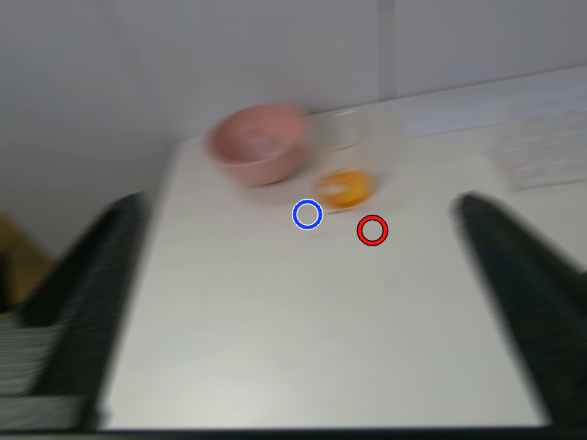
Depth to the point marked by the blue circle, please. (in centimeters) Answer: Its depth is about 54.5 cm.
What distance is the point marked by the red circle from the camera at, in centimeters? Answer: Close to 50.5 cm.
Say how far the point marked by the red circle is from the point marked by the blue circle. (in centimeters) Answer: The distance is about 9.2 cm.
